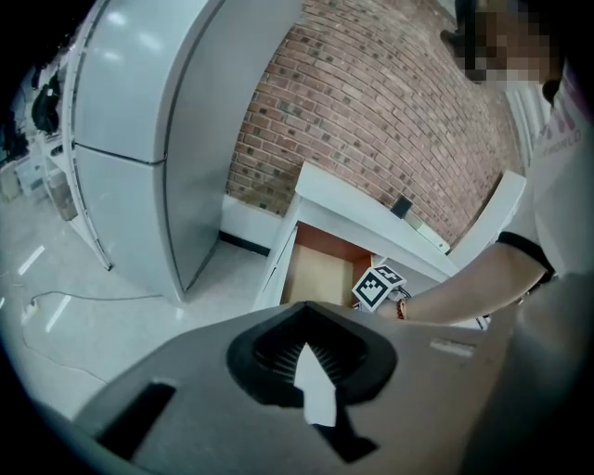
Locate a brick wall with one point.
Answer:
(371, 101)

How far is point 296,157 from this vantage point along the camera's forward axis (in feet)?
2.50

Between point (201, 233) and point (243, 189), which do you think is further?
point (243, 189)

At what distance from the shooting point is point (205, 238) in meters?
0.75

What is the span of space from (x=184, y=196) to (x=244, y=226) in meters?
0.60

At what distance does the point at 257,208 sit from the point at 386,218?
782mm

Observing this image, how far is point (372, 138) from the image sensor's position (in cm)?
68.4

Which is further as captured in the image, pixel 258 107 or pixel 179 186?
pixel 258 107

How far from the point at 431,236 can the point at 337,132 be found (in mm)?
880

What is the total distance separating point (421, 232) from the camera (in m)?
0.75

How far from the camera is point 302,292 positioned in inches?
16.89

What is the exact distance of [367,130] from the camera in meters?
0.66

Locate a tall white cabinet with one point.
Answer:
[139,139]

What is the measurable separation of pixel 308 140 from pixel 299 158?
0.11 metres

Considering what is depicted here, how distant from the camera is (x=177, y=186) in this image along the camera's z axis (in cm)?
33.8

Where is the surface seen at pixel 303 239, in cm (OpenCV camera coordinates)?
(0.9, 1.9, 47.9)

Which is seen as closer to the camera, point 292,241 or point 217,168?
point 292,241

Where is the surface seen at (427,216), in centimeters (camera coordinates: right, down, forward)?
(107.7, -15.0, 96.0)

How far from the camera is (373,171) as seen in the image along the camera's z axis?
0.79 m
